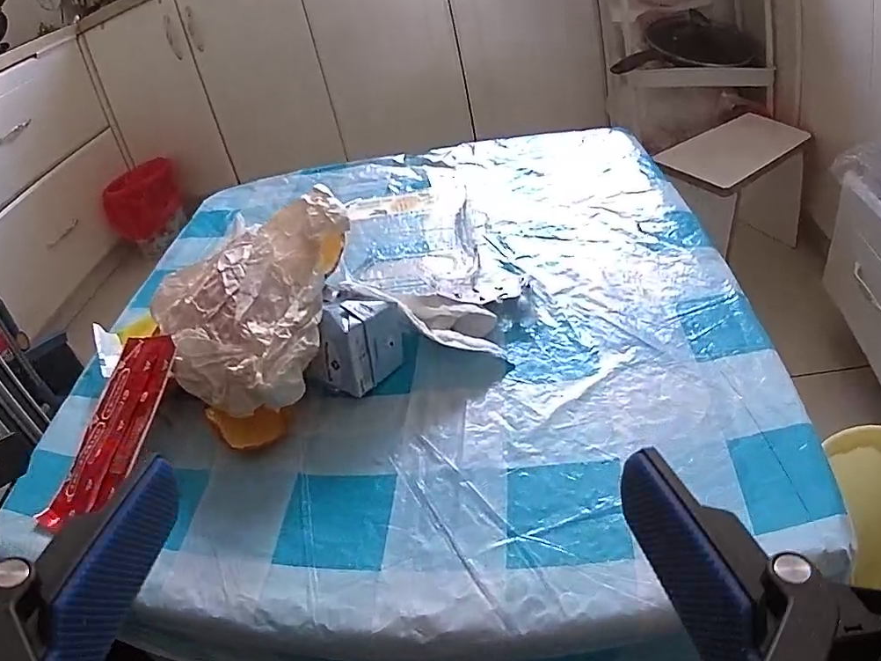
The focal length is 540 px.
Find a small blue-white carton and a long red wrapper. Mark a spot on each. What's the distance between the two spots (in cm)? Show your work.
Small blue-white carton: pixel (360, 348), depth ≈ 30.0 cm
Long red wrapper: pixel (113, 422), depth ≈ 31.2 cm
Gap across the image ≈ 17.2 cm
Depth gap = 31.2 − 30.0 = 1.2 cm
Straight-line distance = √(gap across the image² + depth gap²) = √(17.2² + 1.2²) = 17.2 cm
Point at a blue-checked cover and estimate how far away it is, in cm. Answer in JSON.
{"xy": [487, 466], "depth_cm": 25.5}
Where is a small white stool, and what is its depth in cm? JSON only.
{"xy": [741, 166], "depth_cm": 75.3}
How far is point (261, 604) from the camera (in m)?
0.216
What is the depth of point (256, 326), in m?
0.297
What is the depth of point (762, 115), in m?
0.936
